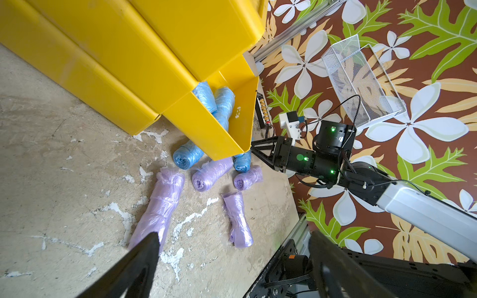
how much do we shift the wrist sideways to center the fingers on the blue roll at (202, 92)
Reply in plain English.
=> Should be 0.05m to the left.
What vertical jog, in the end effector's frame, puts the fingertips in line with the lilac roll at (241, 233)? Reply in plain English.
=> The gripper should go 0.21m down.
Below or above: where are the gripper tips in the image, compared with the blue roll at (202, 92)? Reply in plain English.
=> In the image, the gripper tips are below the blue roll at (202, 92).
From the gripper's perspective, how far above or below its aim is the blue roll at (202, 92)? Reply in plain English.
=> Looks like 0.05m up.
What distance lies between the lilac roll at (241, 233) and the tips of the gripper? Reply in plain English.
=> About 0.27m from the lilac roll at (241, 233).
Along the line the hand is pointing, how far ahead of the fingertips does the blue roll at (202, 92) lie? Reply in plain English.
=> Estimated 0.17m.
